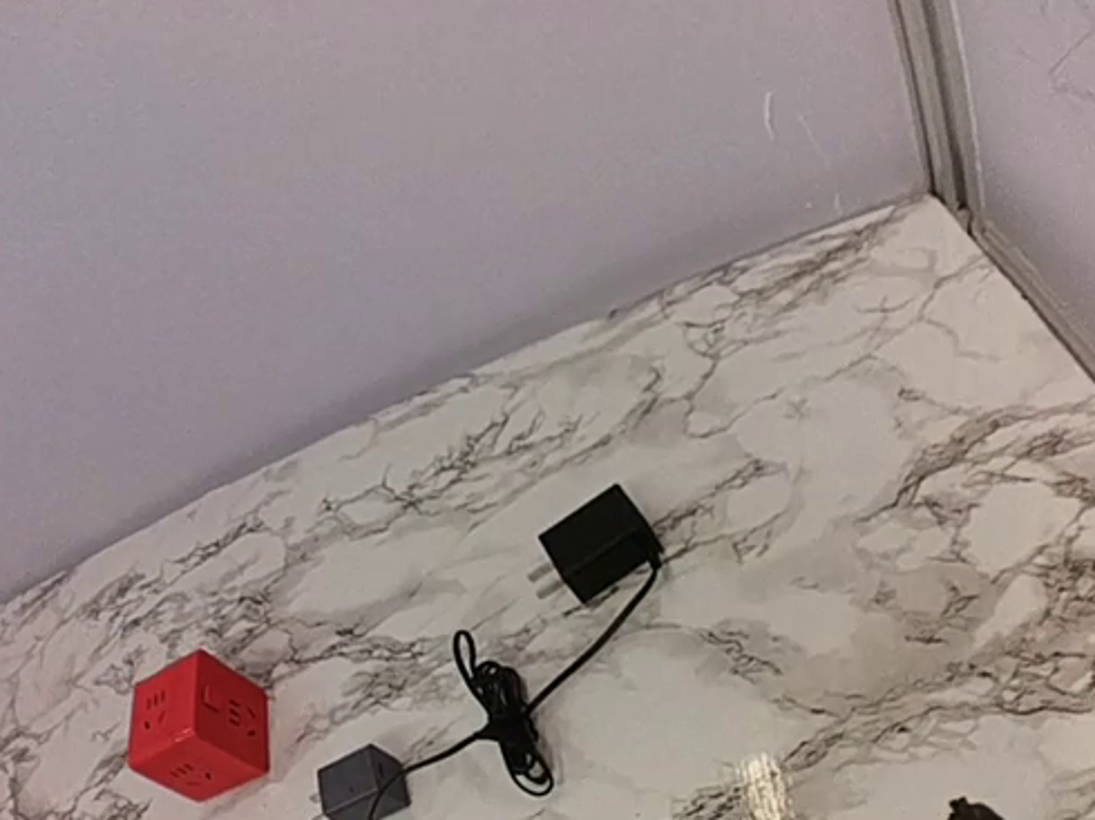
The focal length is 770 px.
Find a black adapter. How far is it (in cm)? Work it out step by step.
Location: (600, 546)
Edge pixels: (559, 576), (645, 519)
Apparent size = √((645 - 559)² + (576 - 519)²) = 103 px
True size ≈ 4.8 cm
Depth = focal length · true size / apparent size = 770 · 4.8 / 103 = 35.9 cm
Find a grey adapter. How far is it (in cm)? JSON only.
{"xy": [363, 785], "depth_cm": 32.6}
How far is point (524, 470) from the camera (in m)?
0.455
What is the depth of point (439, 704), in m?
0.374
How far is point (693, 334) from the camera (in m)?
0.472
